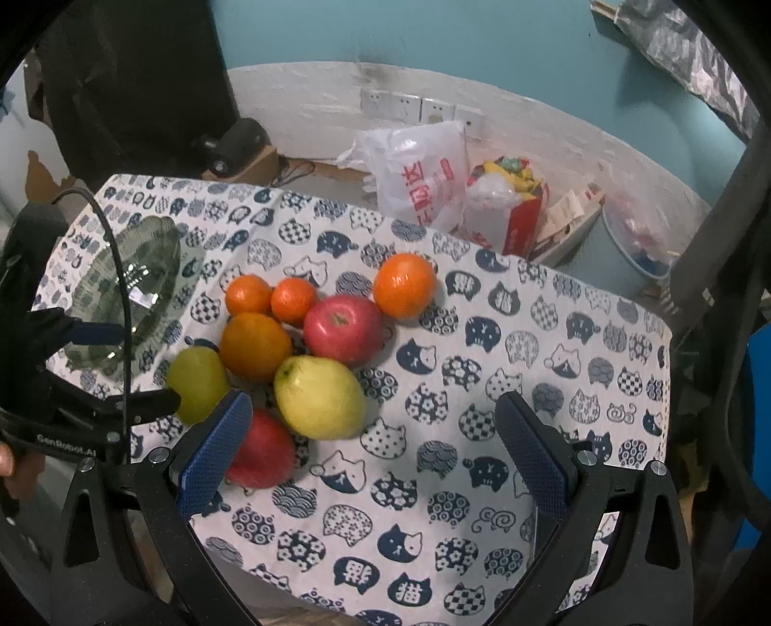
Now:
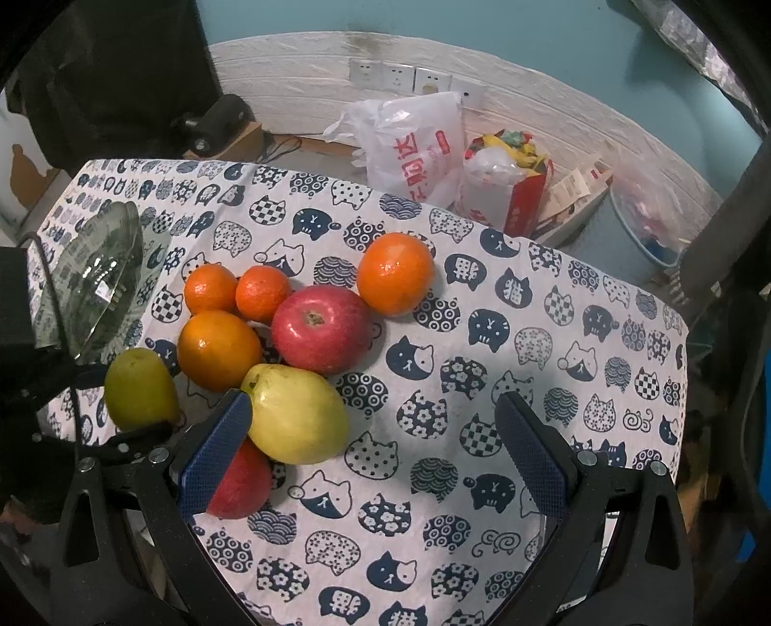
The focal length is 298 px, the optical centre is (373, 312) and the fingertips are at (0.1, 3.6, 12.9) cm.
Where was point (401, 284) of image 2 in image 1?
[409, 294]
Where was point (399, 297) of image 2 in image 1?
[407, 305]
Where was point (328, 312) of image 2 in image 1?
[351, 315]
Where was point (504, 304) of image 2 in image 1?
[496, 312]
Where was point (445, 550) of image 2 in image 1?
[448, 525]
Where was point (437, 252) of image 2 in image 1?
[439, 269]
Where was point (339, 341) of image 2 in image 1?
[359, 338]
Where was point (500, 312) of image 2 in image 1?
[493, 319]
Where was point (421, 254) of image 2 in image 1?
[425, 270]
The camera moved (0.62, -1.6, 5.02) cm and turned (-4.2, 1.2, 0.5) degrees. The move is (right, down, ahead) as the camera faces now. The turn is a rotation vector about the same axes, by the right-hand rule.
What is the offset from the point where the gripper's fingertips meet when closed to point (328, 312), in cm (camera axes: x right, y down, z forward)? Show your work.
Same point in image 1: (351, 315)
Lens distortion: small
With the camera's turn undone = (351, 315) rotated by (4.2, -1.2, -0.5) degrees = (345, 293)
Disparity in y = 293 - 312 = -19 px
Pixels from centre = 293 - 312 = -19 px
Depth = (focal length * move down - pixels from centre * move ahead) / disparity = (298 * (-1.6) - (-19) * 5.02) / (-19) = (-476.8 - (-95.38)) / (-19) = -381.42 / (-19) = 20.1 cm
Right of the camera = (x - centre x) * depth / focal length = (328 - 373) * 20.1 / 298 = -3.0 cm
Down from the camera = (y - centre y) * depth / focal length = (312 - 312) * 20.1 / 298 = 0.0 cm
Offset = (right, down, depth) - fingertips = (-3.0, 0.0, 20.1) - (0.1, 3.6, 12.9) = (-3.1, -3.6, 7.2) cm
Would closing now pinch that exact spot? no
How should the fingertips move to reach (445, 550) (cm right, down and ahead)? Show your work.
Same point in image 1: (448, 525)
Lens distortion: too large to triangulate
Estimated depth ≈ 17.6 cm
Right of the camera ≈ 5.8 cm
Down from the camera ≈ 19.1 cm
Offset = (right, down, depth) - fingertips = (5.8, 19.1, 17.6) - (0.1, 3.6, 12.9) = (5.7, 15.5, 4.7) cm
Would closing now pinch that exact spot? no
